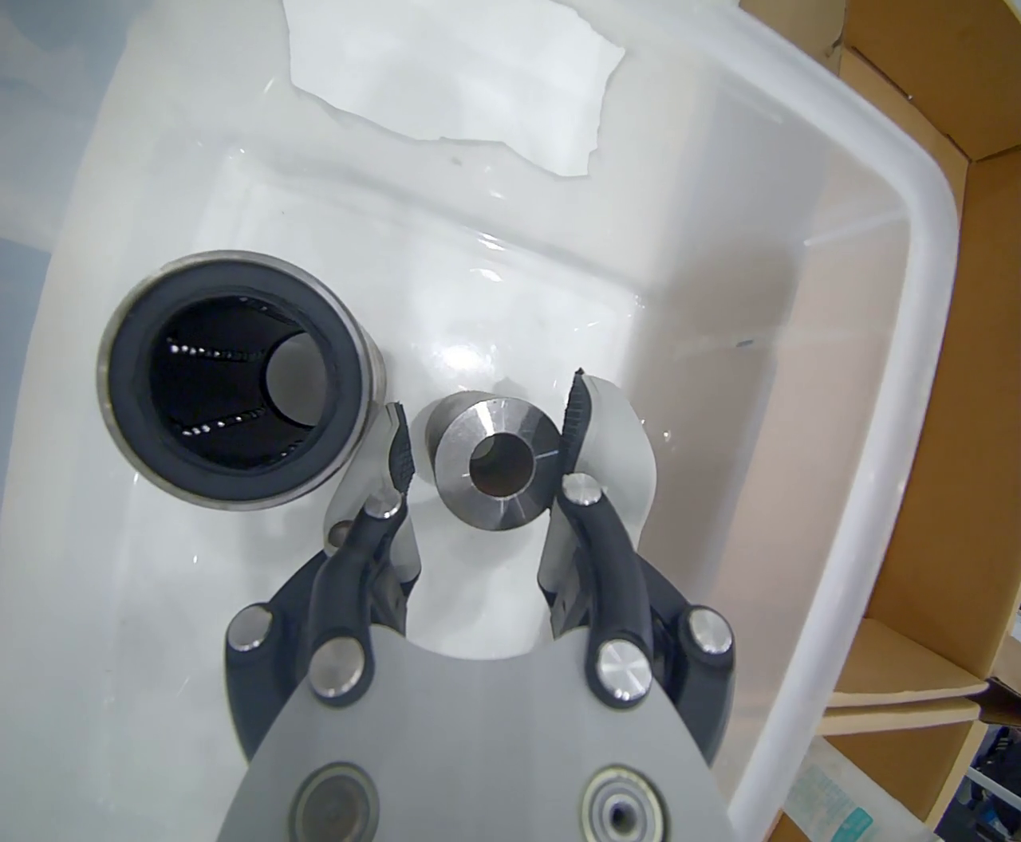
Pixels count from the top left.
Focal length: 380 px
From the image, the width of the bigger bearing is estimated at 5.1 cm.
From the lens, the small sleeve is about 10.5 cm away.
